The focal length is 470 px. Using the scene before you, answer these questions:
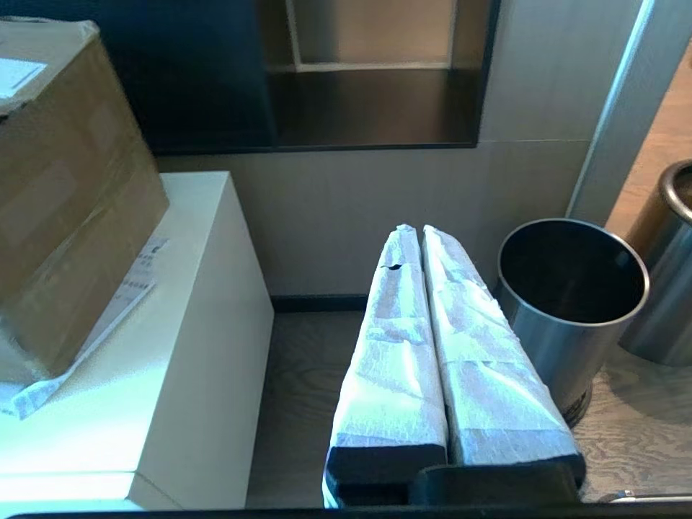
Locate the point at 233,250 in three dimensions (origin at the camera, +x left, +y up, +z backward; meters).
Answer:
(0.139, 0.011, -0.600)

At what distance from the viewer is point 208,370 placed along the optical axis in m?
0.495

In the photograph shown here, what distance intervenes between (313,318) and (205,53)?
1.752 ft

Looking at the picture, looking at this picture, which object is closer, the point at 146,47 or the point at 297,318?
the point at 146,47

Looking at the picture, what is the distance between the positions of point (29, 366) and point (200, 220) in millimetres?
214

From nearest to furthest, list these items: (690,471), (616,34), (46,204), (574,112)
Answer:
(46,204) → (616,34) → (574,112) → (690,471)

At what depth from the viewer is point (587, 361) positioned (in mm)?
605

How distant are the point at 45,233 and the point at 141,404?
15.0cm

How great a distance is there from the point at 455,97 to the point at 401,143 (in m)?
0.147

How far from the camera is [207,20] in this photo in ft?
1.808

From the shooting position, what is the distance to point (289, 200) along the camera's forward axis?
74.0 cm

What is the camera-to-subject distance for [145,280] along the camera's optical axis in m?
0.469

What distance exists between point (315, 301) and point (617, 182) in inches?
22.55

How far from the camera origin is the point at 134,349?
42.0 centimetres

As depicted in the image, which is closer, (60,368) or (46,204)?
(46,204)

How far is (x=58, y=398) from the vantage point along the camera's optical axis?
39.3 centimetres

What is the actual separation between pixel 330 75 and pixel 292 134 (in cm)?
19.6

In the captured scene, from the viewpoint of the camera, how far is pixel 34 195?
0.348 metres

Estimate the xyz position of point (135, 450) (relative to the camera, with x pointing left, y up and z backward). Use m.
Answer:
(0.157, -0.144, -0.357)

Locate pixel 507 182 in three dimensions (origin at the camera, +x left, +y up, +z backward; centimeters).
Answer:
(-25.1, 11.8, -70.2)

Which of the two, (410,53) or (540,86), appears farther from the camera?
(410,53)

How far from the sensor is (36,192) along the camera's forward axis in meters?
0.349

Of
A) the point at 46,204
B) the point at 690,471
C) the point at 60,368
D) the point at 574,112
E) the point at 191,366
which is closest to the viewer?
the point at 46,204
